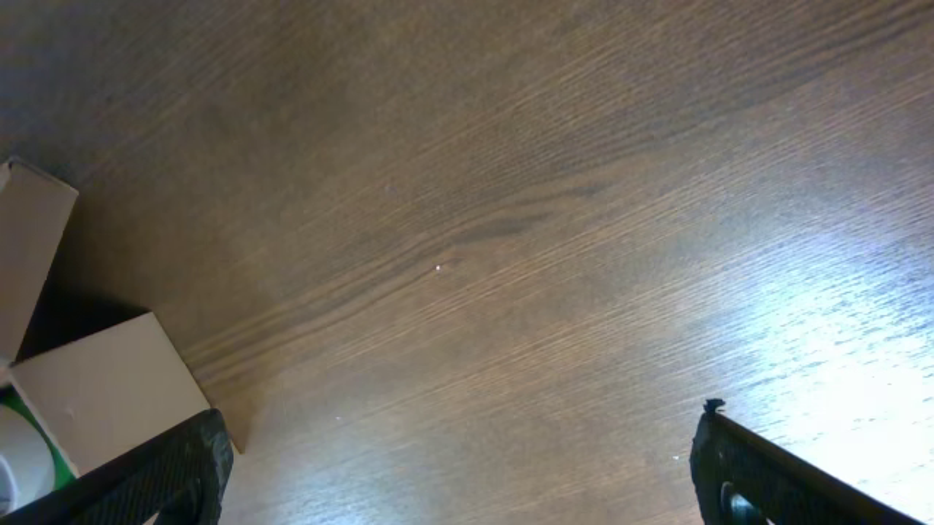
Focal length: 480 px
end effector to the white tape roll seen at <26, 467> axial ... 16.5 cm
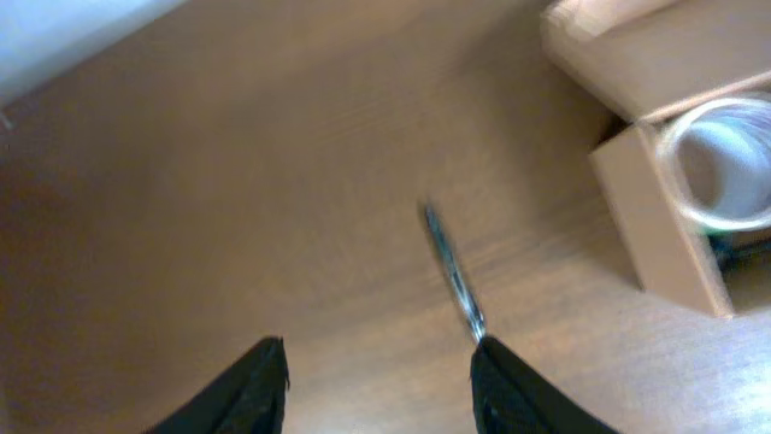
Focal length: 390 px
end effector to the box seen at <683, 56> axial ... 22.8 cm
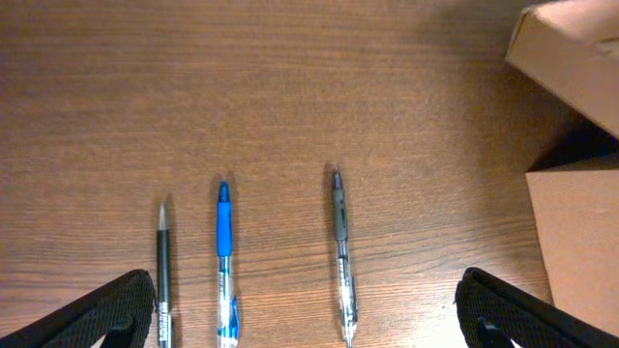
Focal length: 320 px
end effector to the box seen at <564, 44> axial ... 15.9 cm
